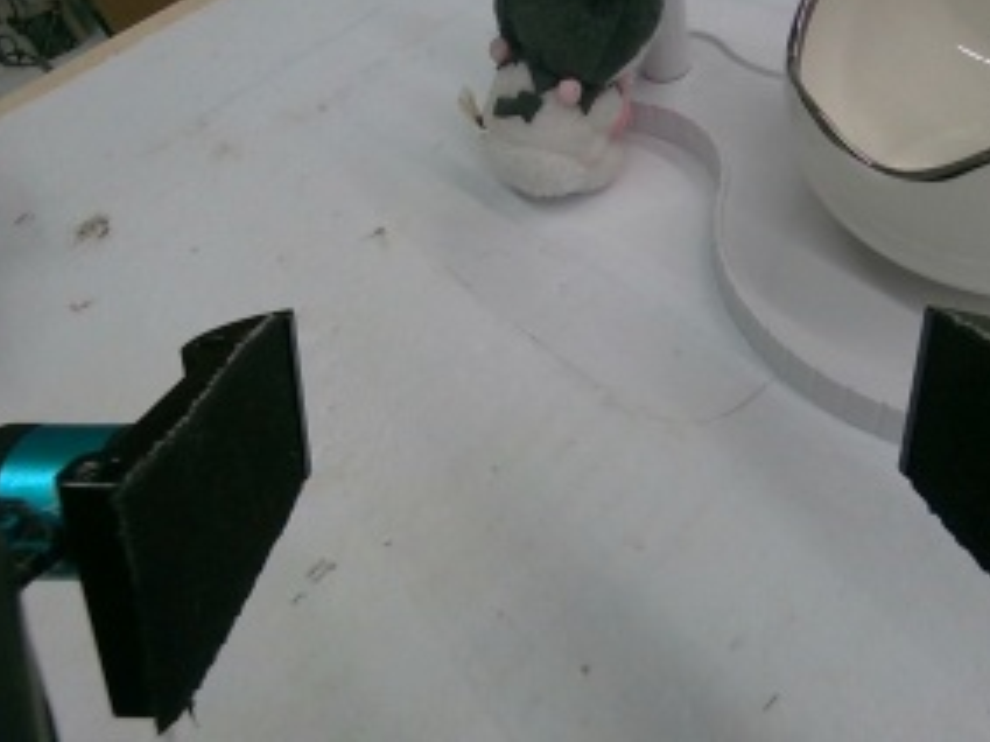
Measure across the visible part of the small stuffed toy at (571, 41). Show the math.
True size ~ 5.1 cm
Edges: (497, 22), (636, 59)
Apparent size = sqrt((636 - 497)**2 + (59 - 22)**2) = 144 px
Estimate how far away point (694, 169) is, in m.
0.301
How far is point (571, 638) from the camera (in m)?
0.193
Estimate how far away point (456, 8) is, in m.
0.435
